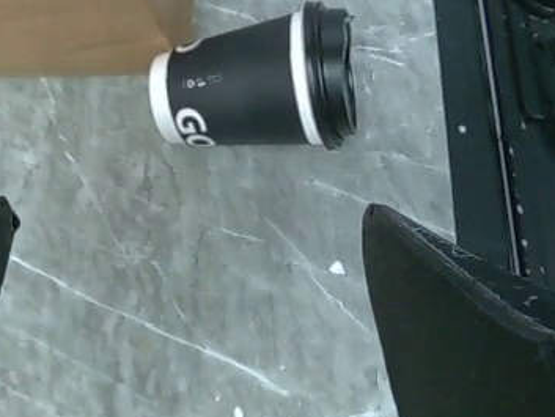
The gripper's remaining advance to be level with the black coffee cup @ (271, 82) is 16.8 centimetres.
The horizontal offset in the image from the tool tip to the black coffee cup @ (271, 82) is 3.9 centimetres to the right.
